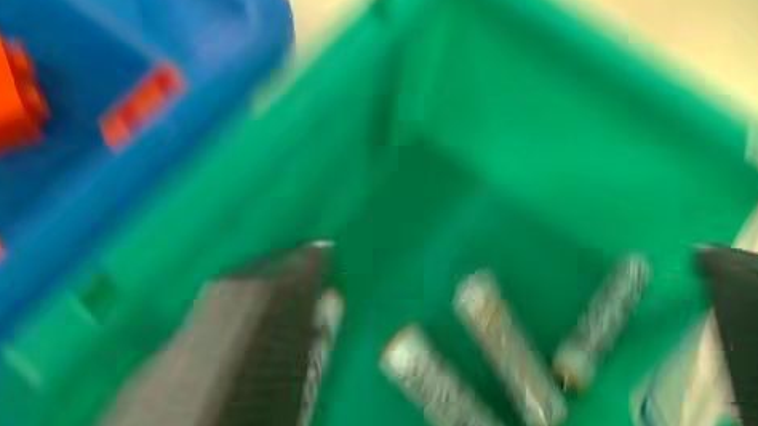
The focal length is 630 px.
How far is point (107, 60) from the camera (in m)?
0.218
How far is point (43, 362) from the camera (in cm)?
11.3
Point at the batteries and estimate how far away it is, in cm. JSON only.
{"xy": [448, 402], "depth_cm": 19.5}
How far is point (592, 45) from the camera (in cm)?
17.0
